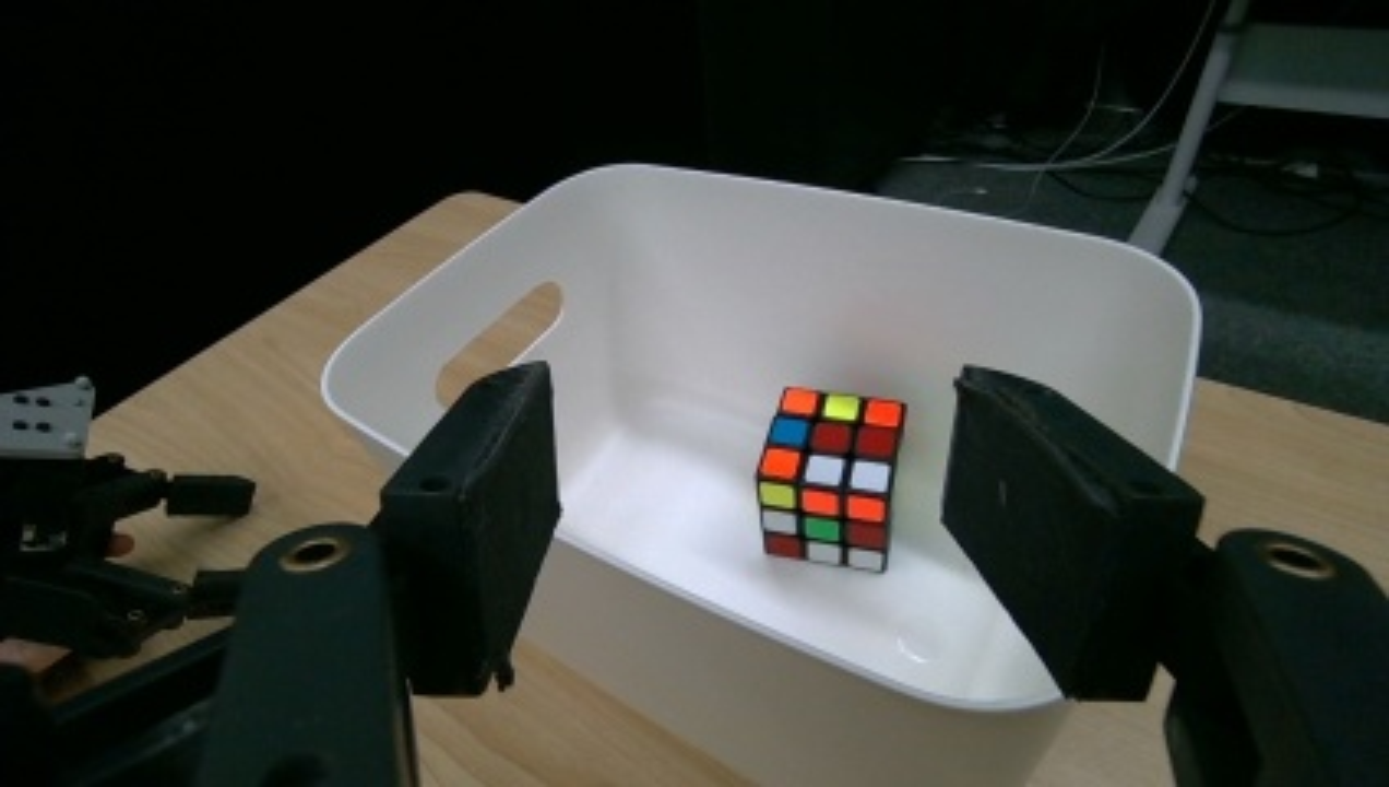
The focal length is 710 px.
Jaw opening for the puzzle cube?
About 0.055 meters.
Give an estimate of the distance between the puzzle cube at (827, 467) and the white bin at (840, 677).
About 0.151 meters.
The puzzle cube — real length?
About 0.078 meters.
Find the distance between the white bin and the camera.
About 0.152 meters.
